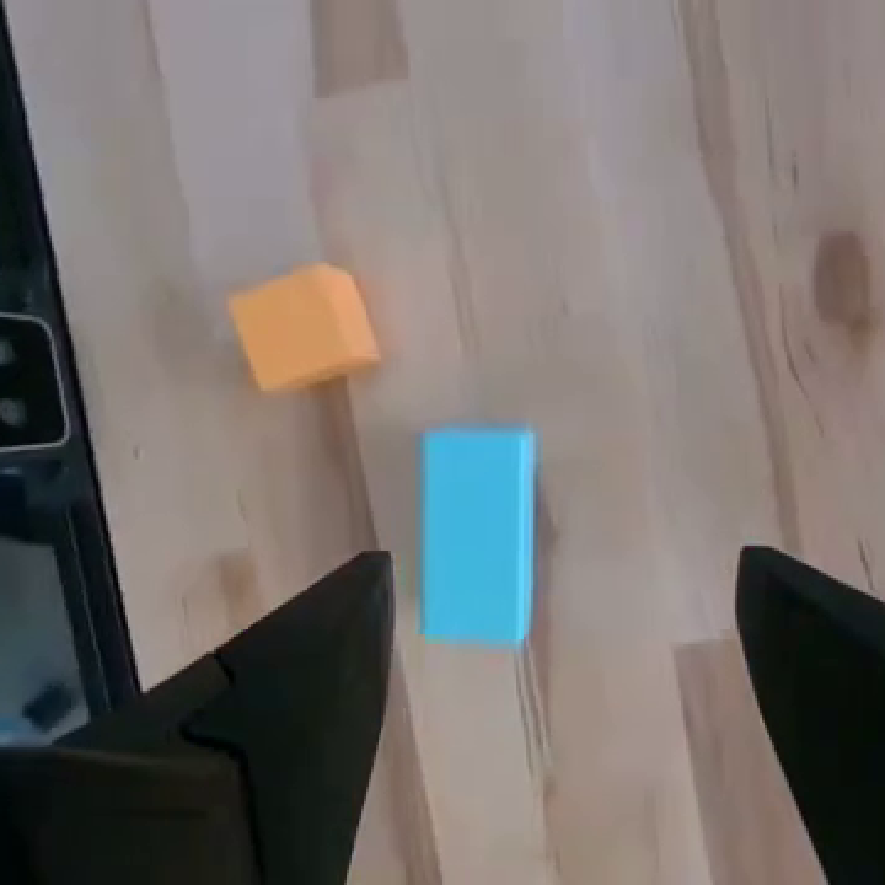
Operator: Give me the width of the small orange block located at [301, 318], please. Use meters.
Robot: approximately 0.036 meters
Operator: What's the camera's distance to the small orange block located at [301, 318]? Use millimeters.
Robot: approximately 228 millimeters
